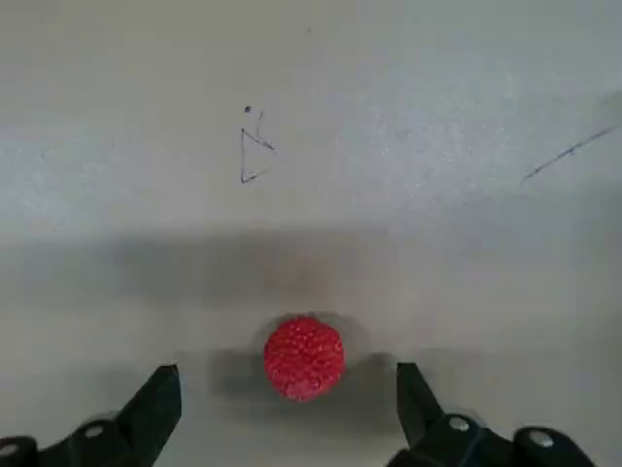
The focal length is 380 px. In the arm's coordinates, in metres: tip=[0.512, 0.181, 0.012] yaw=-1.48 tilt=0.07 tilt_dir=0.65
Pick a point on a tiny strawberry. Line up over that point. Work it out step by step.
Tiny strawberry: pixel (304, 356)
Spot straight below the gripper: (291, 367)
Gap right in the picture ≈ 0.006 m
Gap up in the picture ≈ 0.010 m
Picture right, in the arm's axes = (cos(yaw), sin(yaw)) = (cos(-1.48), sin(-1.48)) = (0.091, -0.996)
Picture up, in the arm's axes = (-sin(yaw), cos(yaw)) = (0.996, 0.091)
Move = gap right × picture right + gap up × picture up = 0.006 × (0.091, -0.996) + 0.010 × (0.996, 0.091) = (0.011, -0.005) m
Target = tip + move = (0.512, 0.181) + (0.011, -0.005) = (0.523, 0.176) m
Length of the move = √(0.011² + (-0.005)²) = 0.012 m
Lined up to begin with (within 0.02 m)? 0.012 < 0.02, so yes
